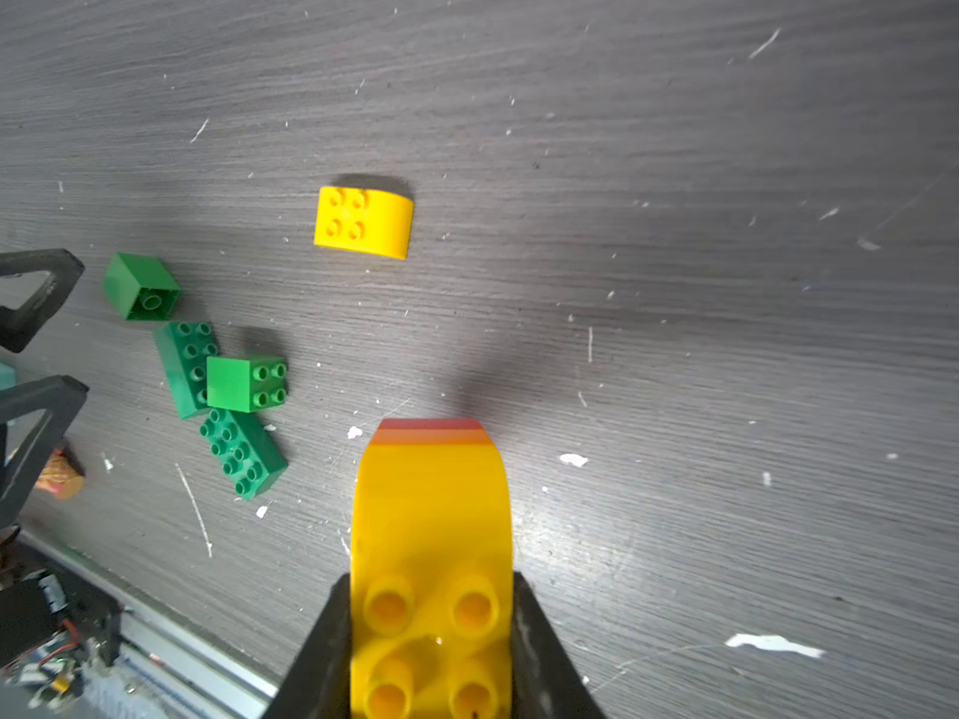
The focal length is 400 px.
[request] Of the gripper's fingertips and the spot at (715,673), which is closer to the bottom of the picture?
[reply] The spot at (715,673)
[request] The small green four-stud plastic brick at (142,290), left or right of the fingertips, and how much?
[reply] Left: 0.228 m
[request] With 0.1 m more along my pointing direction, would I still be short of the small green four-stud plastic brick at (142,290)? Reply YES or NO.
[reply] YES
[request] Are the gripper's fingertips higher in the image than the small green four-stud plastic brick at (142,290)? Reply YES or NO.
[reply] NO
